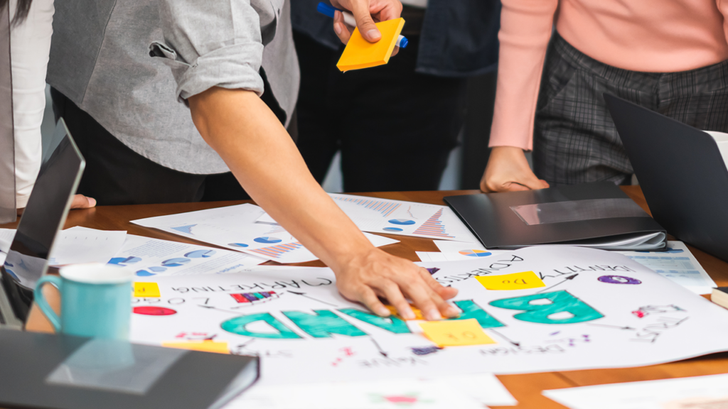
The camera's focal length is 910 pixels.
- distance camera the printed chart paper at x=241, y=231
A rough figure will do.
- 1189 mm.
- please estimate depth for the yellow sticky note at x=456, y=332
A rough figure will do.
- 892 mm.
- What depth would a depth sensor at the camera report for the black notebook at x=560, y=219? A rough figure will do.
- 1205 mm.
